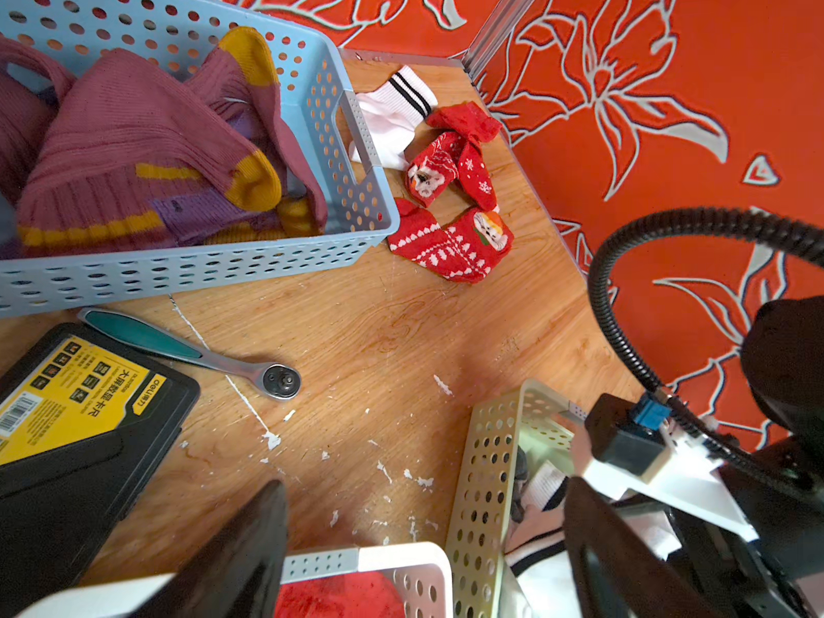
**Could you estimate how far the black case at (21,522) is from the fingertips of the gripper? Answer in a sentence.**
I'd put it at 0.226 meters.

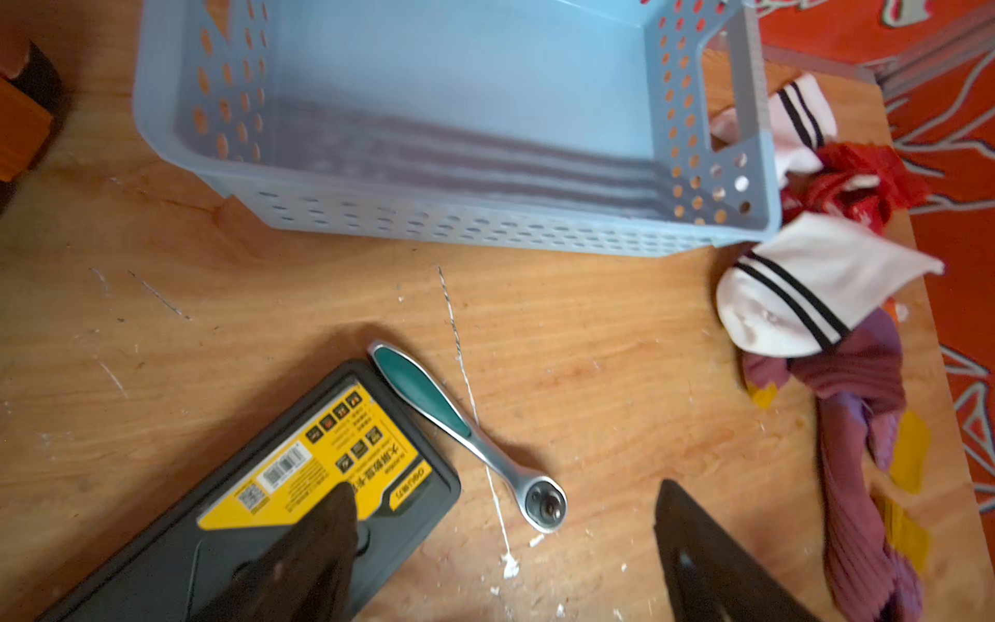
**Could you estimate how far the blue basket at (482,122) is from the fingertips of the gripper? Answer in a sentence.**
I'd put it at 0.215 meters.

